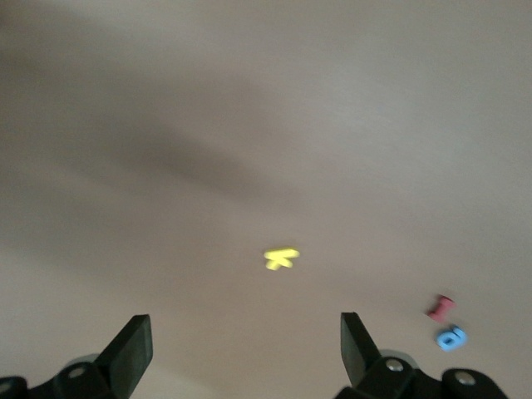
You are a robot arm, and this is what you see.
1. If this photo were flipped top to bottom, which half would the pink letter at pixel column 440, row 307 appear in, right or left?
Right.
2. Which of the pink letter at pixel column 440, row 307 or the yellow letter at pixel column 281, row 259 would a right-to-left scan of the image pass over first?
The pink letter.
